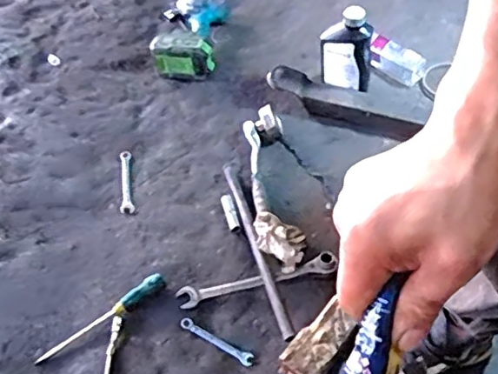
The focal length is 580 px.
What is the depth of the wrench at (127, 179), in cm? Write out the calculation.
Edge pixels: (126, 150), (127, 214)
Real span parallel to the image plane: about 12.9 cm
Apparent span = sqrt((127 - 126)^2 + (214 - 150)^2) = 64 px
Distance = focal length * real span / apparent span = 580 * 12.9 / 64 = 116.9 cm
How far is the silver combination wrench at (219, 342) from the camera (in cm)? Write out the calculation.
Edge pixels: (180, 321), (253, 363)
Real span parallel to the image plane: about 14.3 cm
Apparent span = sqrt((253 - 180)^2 + (363 - 321)^2) = 84 px
Distance = focal length * real span / apparent span = 580 * 14.3 / 84 = 98.7 cm
